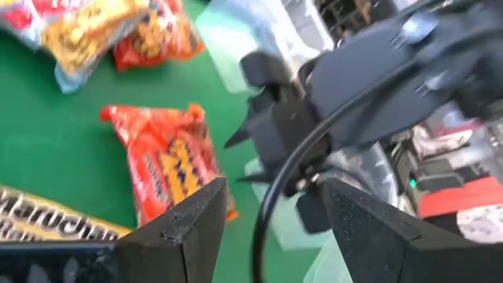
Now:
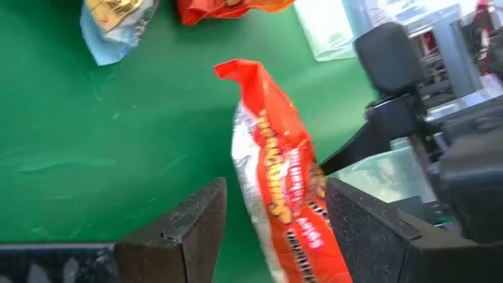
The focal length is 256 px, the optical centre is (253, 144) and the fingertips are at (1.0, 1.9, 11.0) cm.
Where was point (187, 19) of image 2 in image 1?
[121, 68]
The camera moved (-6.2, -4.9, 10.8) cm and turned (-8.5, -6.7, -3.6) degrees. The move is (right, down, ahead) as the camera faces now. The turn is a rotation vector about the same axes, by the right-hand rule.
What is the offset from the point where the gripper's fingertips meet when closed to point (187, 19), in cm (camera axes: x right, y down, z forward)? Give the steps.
In image 1: (121, 68)
Lens distortion: small, but there's too little parallax to triangulate reliably
Depth by eye ≈ 16.8 cm
Right of the camera = (x − centre x) × depth / focal length = (187 − 253) × 16.8 / 256 = -4.3 cm
Down from the camera = (y − centre y) × depth / focal length = (19 − 144) × 16.8 / 256 = -8.2 cm
Offset = (right, down, depth) − fingertips = (-4.3, -8.2, 16.8) − (1.0, 1.9, 11.0) = (-5.3, -10.1, 5.8) cm
Would the fingertips close on that exact spot? no
